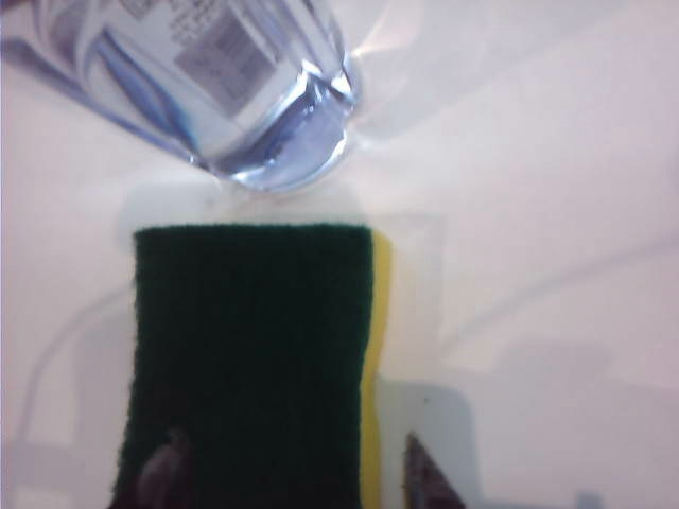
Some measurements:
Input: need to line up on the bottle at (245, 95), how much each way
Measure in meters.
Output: 0.015 to the left, 0.054 up
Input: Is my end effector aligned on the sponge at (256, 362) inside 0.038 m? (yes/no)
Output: yes
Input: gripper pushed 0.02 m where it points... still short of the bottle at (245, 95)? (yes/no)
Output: yes
